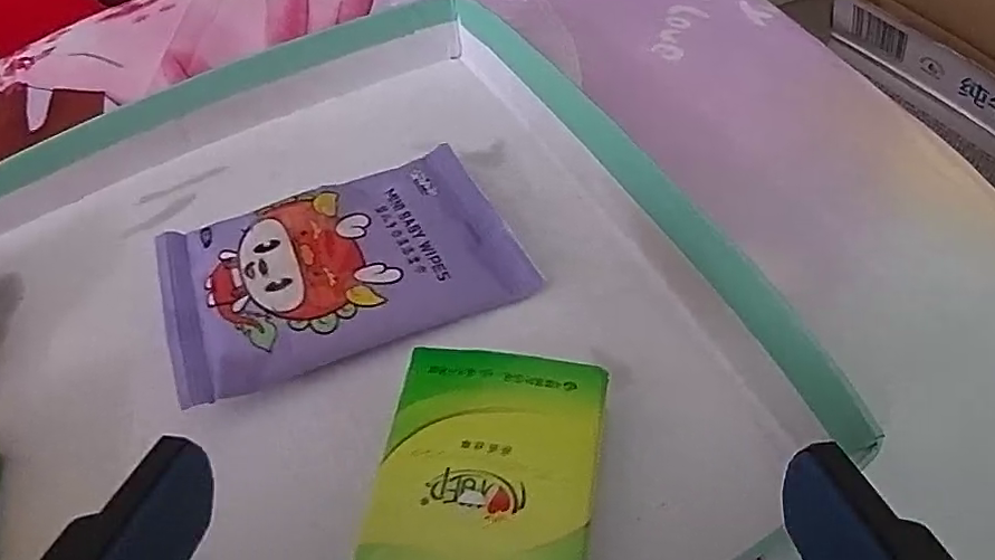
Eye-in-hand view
Input: A person facing toward the camera: which side of the purple wipes pack seen at [302, 283] is the green tissue pack seen at [476, 530] on for them, left or right?
A) left B) right
Output: A
Input: In the camera's view, should the gripper head right or left to get from the green tissue pack seen at [476, 530] to the purple wipes pack seen at [302, 283]?
A) right B) left
Output: B
